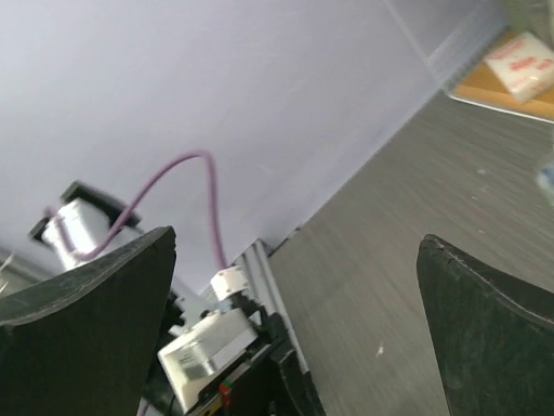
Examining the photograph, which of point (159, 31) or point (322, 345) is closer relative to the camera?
point (322, 345)

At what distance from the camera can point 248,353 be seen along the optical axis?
12.60 inches

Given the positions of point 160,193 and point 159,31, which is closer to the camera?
point 159,31

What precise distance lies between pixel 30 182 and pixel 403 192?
607mm

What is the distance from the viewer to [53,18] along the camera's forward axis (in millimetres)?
618

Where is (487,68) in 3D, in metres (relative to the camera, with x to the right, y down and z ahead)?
(0.332, -0.219, 0.639)

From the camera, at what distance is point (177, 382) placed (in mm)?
282

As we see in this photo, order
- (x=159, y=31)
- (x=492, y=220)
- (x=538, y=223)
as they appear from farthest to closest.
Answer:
(x=159, y=31) → (x=492, y=220) → (x=538, y=223)

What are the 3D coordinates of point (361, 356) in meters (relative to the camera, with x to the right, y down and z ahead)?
(0.105, 0.183, 0.522)

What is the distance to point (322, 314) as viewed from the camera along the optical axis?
2.008 feet

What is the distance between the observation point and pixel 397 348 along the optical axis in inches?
19.36

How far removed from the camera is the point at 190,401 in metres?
0.288

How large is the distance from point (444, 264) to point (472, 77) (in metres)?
0.640

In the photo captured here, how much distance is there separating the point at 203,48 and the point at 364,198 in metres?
0.357

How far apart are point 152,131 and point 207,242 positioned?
0.243 metres

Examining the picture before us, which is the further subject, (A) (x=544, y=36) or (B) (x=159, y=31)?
(B) (x=159, y=31)

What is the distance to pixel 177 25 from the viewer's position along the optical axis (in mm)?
653

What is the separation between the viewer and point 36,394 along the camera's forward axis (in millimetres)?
77

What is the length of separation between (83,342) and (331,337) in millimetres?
517

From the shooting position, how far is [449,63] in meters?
0.663

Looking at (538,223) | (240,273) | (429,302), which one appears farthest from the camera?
(538,223)

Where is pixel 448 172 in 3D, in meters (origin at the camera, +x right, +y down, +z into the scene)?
(0.246, -0.050, 0.593)

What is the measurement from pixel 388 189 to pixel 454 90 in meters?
0.199
